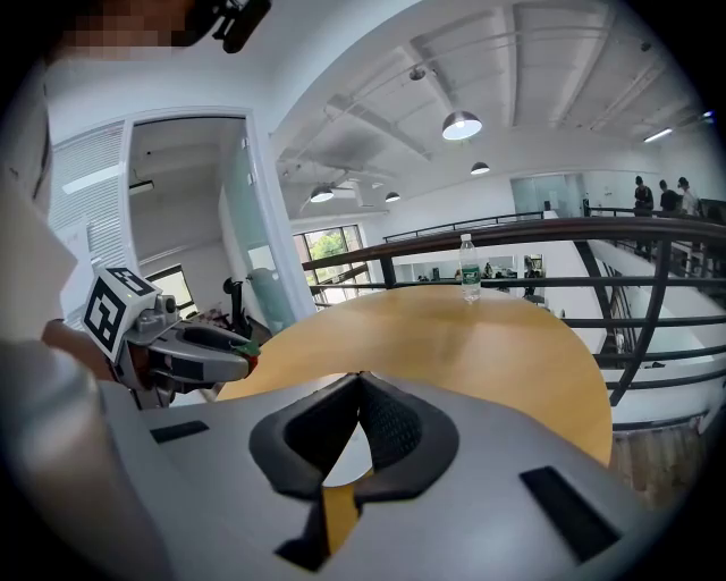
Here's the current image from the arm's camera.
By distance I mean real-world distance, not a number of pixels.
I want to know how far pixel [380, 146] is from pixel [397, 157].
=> 0.95 m.
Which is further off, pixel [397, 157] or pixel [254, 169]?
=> Pixel [397, 157].
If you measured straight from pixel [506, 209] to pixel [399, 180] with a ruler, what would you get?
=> 3.86 m.
